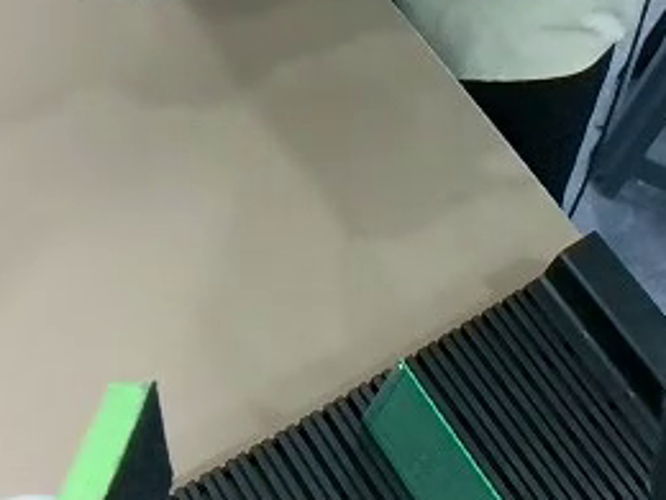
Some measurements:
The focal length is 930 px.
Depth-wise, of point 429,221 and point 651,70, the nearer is point 429,221.
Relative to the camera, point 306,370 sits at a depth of 0.541 meters.
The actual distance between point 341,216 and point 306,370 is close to 0.106 meters.
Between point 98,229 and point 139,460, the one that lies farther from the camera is point 98,229.
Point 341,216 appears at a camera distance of 0.587 meters.
